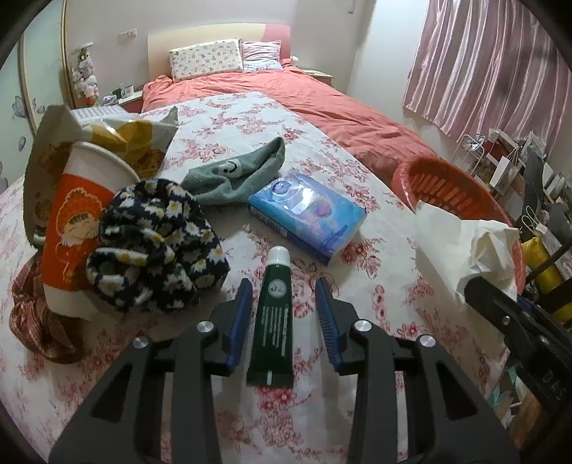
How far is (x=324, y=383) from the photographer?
0.10 meters

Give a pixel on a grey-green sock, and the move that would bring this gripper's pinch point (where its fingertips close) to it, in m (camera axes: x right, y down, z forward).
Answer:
(236, 175), offset (-0.039, -0.080, 0.037)

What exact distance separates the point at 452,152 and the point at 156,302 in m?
2.65

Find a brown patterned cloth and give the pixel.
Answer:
(36, 321)

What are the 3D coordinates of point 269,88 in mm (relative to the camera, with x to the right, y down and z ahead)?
(-114, -1013, 1297)

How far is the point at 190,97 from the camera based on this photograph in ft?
3.53

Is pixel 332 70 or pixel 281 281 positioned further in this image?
pixel 332 70

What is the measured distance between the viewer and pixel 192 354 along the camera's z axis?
60mm

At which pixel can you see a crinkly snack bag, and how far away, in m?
(118, 139), 0.089 m

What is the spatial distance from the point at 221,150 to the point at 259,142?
0.149ft

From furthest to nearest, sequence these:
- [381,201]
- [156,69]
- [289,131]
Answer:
[156,69], [289,131], [381,201]

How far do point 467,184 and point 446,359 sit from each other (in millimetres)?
411

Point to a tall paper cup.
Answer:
[79, 228]

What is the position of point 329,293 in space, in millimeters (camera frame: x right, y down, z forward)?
(21, 30, 103)

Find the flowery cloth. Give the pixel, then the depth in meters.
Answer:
(250, 118), 0.287 meters

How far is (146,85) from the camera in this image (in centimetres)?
130.3

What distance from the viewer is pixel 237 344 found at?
7.7 cm

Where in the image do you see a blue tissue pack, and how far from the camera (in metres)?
[307,218], 0.143 metres

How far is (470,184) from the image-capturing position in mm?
300

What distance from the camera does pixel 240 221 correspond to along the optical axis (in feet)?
0.53

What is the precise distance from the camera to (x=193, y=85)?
4.241 ft

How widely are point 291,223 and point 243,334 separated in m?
0.08

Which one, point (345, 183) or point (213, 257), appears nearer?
point (213, 257)
